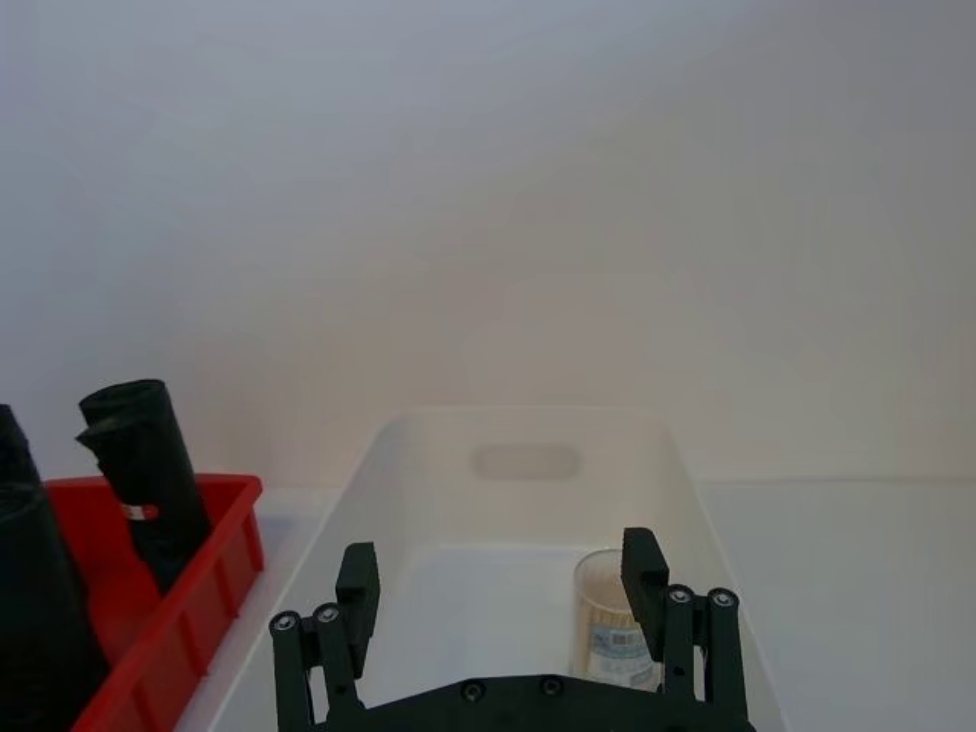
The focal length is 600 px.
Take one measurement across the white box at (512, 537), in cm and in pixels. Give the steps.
Actual size ≈ 20.6 cm
Endpoints: (294, 575), (700, 505)
Size in the image = sqrt((700 - 294)^2 + (575 - 505)^2) = 412 px
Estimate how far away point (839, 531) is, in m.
0.453
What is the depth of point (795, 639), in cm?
36.5
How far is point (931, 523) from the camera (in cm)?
45.6
